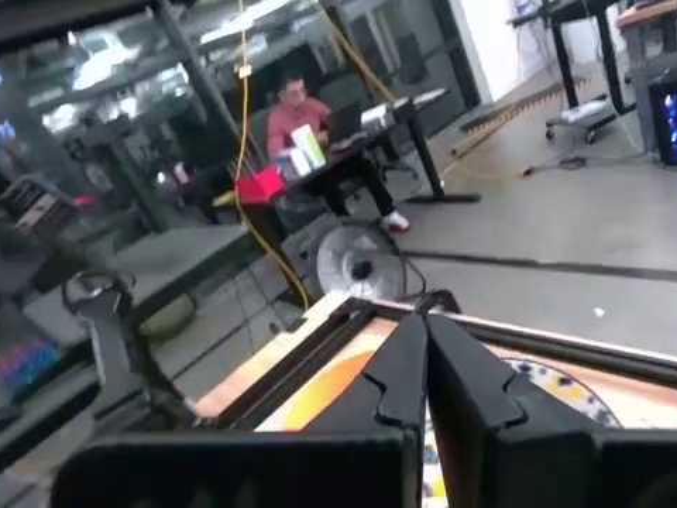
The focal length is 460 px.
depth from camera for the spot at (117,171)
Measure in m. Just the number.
3.64

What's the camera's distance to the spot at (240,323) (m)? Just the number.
3.29

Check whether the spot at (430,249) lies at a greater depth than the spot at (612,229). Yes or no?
Yes.

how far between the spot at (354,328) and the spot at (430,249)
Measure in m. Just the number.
2.37

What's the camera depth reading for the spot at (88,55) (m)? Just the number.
3.59

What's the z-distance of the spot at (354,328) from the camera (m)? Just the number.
0.78

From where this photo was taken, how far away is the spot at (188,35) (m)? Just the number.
3.82

